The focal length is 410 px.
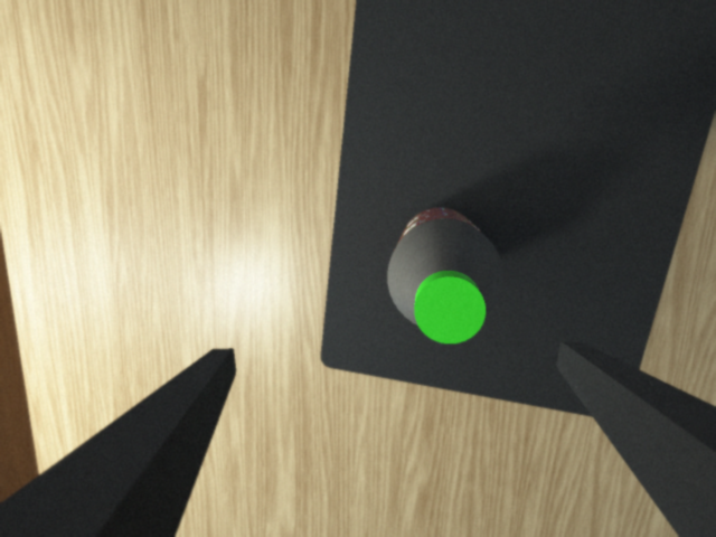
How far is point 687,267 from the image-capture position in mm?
341

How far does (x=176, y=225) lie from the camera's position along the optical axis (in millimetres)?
412

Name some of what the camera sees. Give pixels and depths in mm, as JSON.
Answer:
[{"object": "bottle", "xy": [444, 292], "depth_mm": 173}]

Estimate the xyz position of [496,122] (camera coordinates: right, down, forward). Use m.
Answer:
(0.116, -0.123, 0.341)

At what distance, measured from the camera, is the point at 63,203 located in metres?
0.429

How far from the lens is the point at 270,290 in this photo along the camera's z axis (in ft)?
1.342

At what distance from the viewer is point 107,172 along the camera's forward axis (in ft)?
1.354

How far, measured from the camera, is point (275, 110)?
371 millimetres

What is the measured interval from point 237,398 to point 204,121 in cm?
28.8

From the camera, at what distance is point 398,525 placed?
0.440 m

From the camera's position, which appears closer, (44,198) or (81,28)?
(81,28)

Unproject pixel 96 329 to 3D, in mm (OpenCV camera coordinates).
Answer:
(-293, 68, 454)

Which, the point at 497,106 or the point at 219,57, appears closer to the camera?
the point at 497,106

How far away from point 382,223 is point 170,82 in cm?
24.0

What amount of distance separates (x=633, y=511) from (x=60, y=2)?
0.734 meters

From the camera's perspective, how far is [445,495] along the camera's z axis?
1.387ft

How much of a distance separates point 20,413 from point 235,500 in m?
1.880
